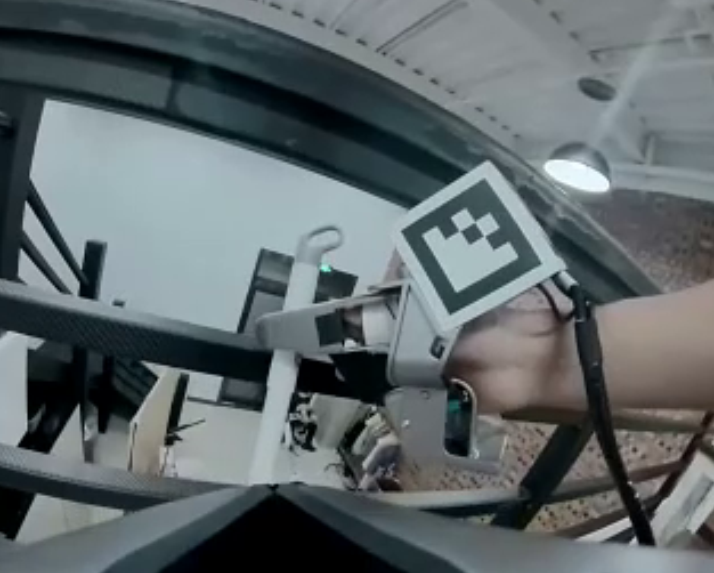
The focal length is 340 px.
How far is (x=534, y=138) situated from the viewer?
4.74 metres

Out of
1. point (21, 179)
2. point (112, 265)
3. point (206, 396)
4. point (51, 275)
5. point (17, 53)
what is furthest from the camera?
point (206, 396)

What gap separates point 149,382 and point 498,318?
5.42 metres

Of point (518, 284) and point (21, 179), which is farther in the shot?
point (21, 179)

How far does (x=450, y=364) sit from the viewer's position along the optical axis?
0.659 feet

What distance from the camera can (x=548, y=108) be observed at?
381.0 centimetres

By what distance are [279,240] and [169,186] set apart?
200.5 cm

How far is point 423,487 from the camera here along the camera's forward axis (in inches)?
176.92

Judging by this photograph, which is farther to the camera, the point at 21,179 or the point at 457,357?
the point at 21,179

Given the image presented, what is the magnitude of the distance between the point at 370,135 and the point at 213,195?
17.896ft

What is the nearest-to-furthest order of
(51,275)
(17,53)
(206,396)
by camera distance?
1. (17,53)
2. (51,275)
3. (206,396)

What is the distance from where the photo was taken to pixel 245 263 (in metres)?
5.57

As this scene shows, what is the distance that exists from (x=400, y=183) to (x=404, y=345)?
13.4 cm

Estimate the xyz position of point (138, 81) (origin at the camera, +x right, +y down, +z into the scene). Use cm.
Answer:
(-13.0, -13.7, 17.6)

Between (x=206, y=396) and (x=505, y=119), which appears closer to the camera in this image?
(x=505, y=119)

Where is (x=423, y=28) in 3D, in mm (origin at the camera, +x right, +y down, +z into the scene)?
(768, -2538, 3134)

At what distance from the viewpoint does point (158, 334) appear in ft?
0.74

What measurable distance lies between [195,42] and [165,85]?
34 millimetres

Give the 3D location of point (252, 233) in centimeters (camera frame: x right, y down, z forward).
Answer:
(-169.7, -89.6, 549.3)

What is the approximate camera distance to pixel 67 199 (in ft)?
12.85

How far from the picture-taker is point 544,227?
0.33 metres

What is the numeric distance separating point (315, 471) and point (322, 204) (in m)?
4.62

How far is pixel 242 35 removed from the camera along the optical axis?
0.19 meters
